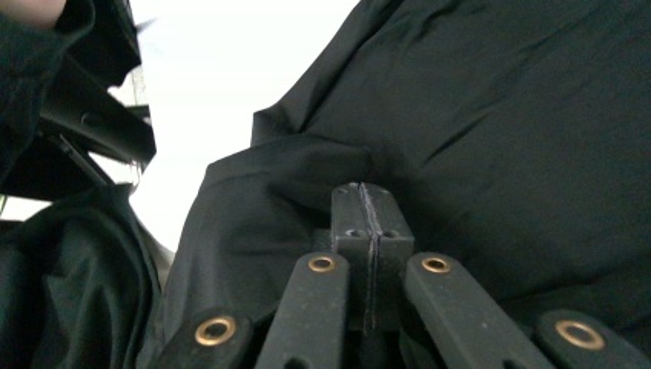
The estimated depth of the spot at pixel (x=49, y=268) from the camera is 11.4 inches.
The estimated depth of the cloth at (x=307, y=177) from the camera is 5.5 inches.
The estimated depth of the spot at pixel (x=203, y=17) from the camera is 8.7 inches.
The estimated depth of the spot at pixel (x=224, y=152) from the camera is 7.0 inches.
